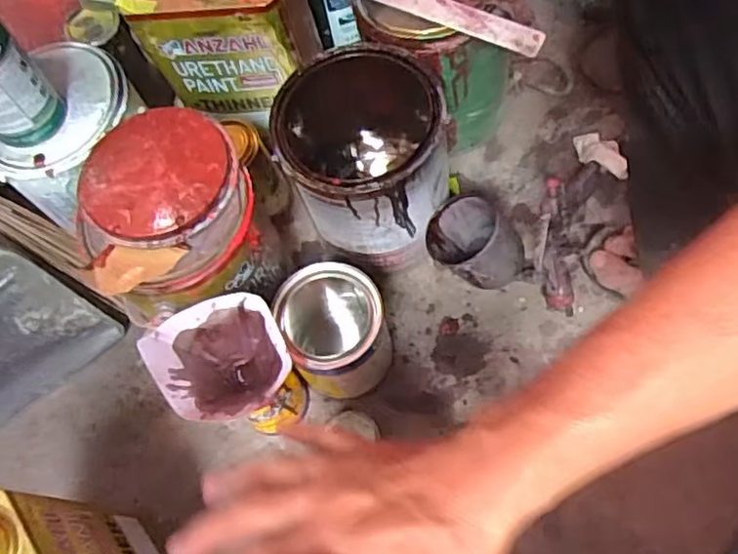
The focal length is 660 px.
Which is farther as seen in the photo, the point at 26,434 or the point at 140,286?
the point at 26,434

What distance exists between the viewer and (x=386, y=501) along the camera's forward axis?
32.6cm

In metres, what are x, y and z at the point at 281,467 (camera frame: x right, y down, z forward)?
(-0.049, 0.108, 0.375)

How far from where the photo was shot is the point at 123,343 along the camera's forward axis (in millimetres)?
744

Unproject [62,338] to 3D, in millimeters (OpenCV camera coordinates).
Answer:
(-340, 69, 736)

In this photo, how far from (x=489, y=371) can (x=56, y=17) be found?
65.9 centimetres

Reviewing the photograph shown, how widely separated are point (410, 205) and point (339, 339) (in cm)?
17.4

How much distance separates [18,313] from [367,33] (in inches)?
19.55

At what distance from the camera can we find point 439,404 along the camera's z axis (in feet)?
2.298

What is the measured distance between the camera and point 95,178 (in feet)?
1.887

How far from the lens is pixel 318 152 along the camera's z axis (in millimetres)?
808

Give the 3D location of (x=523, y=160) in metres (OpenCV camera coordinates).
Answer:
(0.189, -0.142, 0.809)

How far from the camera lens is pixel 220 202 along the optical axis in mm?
576

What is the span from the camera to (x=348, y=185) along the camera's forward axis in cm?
58.9

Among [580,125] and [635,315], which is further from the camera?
[580,125]

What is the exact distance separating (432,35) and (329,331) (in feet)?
1.051

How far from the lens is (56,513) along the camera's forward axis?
50.1 cm

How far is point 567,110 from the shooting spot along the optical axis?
0.818 meters

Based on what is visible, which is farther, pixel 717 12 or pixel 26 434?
pixel 26 434

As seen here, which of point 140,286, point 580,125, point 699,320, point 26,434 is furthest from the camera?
point 580,125

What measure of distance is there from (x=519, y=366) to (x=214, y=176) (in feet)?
1.227

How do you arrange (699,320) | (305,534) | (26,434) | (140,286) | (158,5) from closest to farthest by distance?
(699,320) → (305,534) → (140,286) → (158,5) → (26,434)

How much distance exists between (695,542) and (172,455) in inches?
20.55
